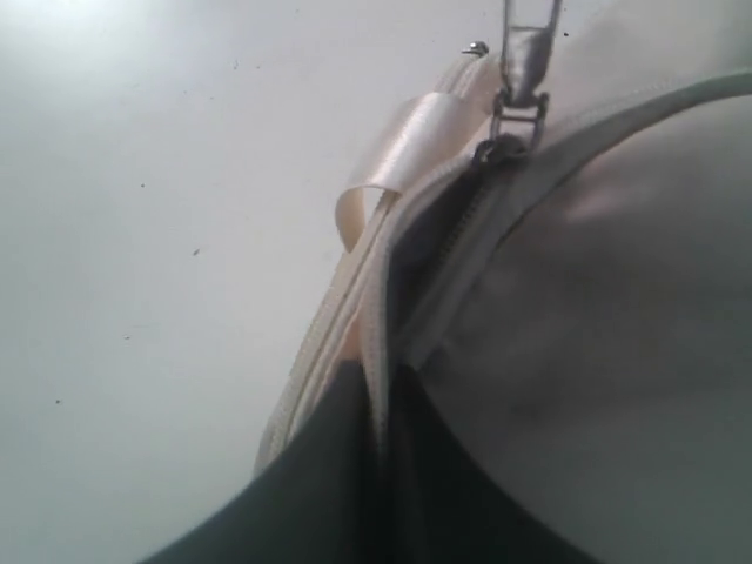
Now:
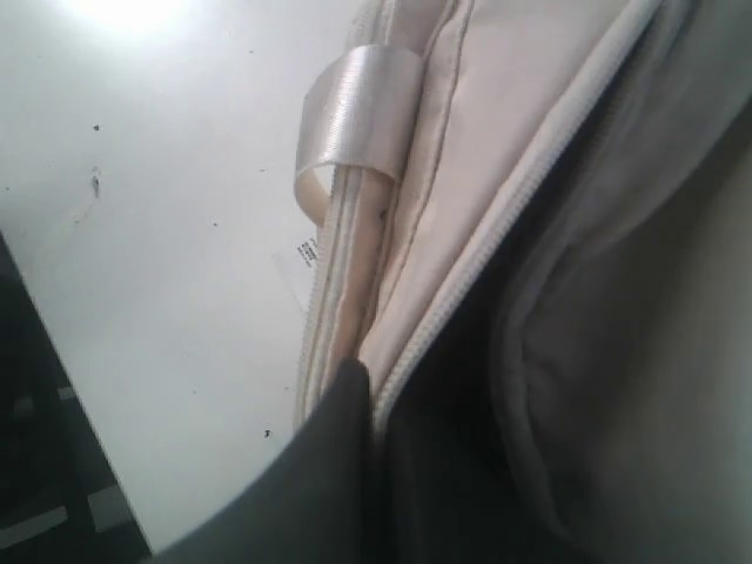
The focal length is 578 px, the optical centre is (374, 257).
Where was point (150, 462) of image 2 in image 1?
out of view
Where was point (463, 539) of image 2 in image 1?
on the gripper
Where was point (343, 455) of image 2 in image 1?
on the gripper
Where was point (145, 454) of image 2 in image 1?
out of view
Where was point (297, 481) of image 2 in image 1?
on the gripper
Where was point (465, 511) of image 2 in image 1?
on the gripper
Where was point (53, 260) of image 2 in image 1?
out of view
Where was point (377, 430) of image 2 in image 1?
on the gripper
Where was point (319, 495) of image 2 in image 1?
on the gripper
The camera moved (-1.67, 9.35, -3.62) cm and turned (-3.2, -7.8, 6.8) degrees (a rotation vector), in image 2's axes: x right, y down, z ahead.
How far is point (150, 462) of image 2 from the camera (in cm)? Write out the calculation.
In image 1: out of view, so can't triangulate
Estimated depth ≈ 30.0 cm
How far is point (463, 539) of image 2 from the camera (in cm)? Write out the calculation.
In image 1: it moves with the camera, so can't triangulate
Estimated depth ≈ 6.3 cm
